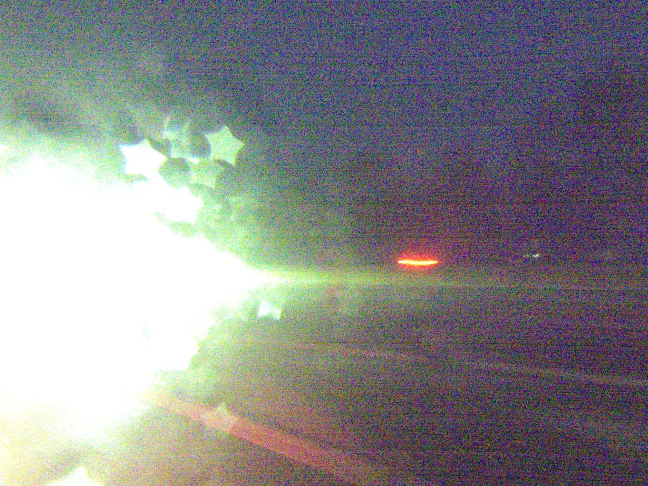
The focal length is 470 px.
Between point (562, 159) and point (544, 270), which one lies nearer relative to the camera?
point (544, 270)

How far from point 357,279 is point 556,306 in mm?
11480

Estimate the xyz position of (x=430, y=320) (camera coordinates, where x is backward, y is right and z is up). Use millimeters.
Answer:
(-9596, 2192, -1545)

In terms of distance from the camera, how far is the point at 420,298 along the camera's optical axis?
44.9 feet

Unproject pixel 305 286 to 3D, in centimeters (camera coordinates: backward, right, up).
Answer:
(-2036, -76, -178)

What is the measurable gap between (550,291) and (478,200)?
58.2 meters

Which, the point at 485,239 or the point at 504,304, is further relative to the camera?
the point at 485,239

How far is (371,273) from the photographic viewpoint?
69.2ft

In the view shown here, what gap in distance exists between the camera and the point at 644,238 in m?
46.0

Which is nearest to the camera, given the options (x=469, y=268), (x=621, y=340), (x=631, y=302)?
(x=621, y=340)

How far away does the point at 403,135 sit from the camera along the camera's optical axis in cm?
177

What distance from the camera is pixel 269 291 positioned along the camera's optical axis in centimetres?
1790

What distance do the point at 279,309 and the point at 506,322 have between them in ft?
19.6

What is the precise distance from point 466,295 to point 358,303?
11.6 ft

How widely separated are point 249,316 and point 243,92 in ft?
34.0

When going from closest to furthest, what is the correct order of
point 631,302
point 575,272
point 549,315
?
point 549,315 → point 631,302 → point 575,272

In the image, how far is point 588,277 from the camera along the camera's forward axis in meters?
15.7

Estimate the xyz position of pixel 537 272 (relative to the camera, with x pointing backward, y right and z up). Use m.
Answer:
(-16.72, 7.83, -1.03)

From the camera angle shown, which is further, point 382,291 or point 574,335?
point 382,291

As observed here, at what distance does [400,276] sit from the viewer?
793 inches

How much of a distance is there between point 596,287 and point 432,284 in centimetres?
588

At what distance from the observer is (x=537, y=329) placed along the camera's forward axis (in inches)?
317

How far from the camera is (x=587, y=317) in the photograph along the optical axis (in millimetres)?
8776
